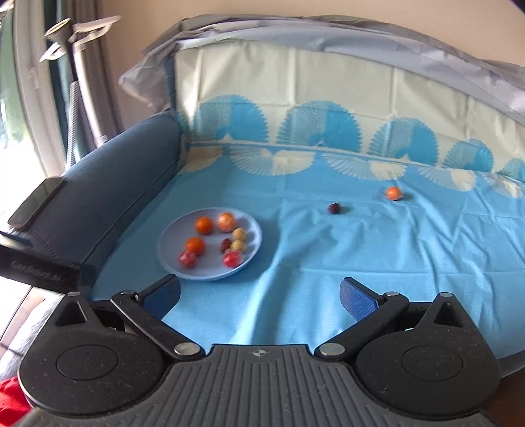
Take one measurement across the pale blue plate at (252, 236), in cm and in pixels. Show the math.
True size: about 19.2 cm
Edges: (156, 244), (261, 244)
Apparent size = 261 - 156 = 105 px
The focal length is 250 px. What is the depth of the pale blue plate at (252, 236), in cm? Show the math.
Distance from the camera = focal length * true size / apparent size = 250 * 19.2 / 105 = 45.7 cm
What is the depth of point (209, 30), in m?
0.601
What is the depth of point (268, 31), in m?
0.557
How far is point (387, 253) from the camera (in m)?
0.405
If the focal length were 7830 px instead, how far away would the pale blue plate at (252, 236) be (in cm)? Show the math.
Distance from the camera = focal length * true size / apparent size = 7830 * 19.2 / 105 = 1431.8 cm
